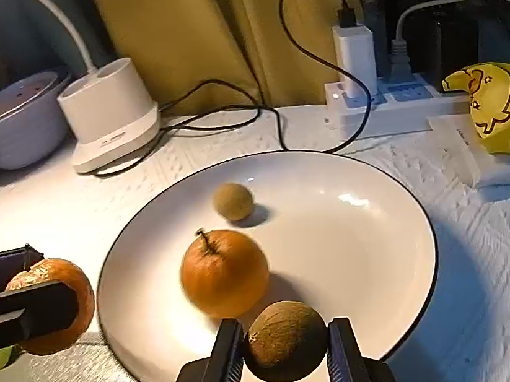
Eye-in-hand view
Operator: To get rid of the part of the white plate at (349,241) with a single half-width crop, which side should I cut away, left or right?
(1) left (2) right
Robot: 2
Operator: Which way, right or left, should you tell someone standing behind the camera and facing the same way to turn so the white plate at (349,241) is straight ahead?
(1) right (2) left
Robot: 1
